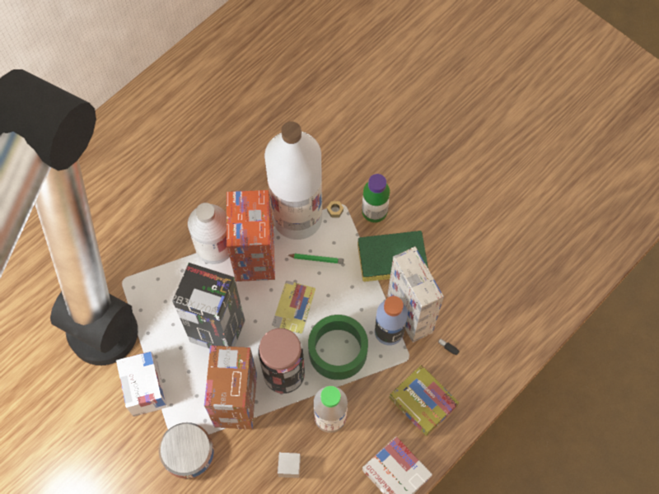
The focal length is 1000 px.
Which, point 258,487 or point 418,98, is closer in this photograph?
point 258,487

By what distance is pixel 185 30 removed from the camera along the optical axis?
1913 mm

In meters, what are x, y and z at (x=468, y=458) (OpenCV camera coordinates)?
(0.317, 0.482, 2.284)

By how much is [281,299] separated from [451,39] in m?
0.618

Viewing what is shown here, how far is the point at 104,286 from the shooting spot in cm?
150.8

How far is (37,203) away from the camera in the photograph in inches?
50.69

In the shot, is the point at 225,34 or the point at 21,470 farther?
the point at 225,34

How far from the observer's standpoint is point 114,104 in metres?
1.865

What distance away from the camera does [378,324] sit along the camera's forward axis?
1.619 meters

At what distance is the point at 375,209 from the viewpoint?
1719 mm

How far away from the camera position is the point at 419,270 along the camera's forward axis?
154.0cm

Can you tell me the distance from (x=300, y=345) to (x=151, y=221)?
0.415 meters

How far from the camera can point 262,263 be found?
1.656 m

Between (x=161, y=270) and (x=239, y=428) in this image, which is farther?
(x=161, y=270)

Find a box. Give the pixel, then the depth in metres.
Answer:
(209, 307), 1.489 metres

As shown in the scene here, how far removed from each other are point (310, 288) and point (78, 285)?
426 mm

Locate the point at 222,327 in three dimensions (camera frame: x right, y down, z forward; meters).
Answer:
(-0.164, 0.123, 1.538)

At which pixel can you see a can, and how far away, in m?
(186, 450), 1.578 m

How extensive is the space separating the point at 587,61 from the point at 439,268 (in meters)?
0.519
